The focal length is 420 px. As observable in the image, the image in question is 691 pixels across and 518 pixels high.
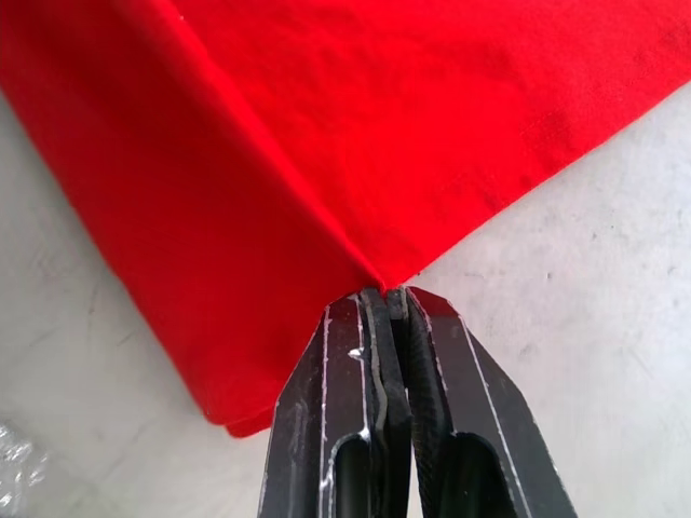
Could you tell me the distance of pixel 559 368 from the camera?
132 mm

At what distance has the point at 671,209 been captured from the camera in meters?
0.141

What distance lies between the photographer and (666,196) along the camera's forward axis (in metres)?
0.141

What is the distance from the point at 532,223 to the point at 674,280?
2.21 inches

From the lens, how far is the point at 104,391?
0.114 meters

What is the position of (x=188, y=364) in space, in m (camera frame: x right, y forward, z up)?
(-0.042, 0.113, -0.029)

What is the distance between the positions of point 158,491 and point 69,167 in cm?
9.1

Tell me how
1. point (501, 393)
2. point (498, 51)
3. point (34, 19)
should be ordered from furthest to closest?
point (498, 51) > point (34, 19) > point (501, 393)

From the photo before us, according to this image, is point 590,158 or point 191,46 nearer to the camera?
point 191,46

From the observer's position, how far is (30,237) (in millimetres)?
114

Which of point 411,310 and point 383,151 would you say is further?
point 383,151

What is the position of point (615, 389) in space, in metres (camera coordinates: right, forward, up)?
(0.087, 0.135, -0.042)

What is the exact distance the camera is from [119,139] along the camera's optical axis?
111 mm

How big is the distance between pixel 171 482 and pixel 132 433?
0.017 metres

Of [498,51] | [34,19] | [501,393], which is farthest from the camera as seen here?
[498,51]

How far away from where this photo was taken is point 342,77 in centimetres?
11.7

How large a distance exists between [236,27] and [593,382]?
0.491ft

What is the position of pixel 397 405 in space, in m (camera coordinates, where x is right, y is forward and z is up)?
(0.008, 0.062, -0.022)

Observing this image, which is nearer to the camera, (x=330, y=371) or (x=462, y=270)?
(x=330, y=371)

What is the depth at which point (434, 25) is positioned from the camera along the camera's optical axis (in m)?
0.124

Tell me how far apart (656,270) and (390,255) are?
0.096 m

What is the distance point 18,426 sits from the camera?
11.2cm
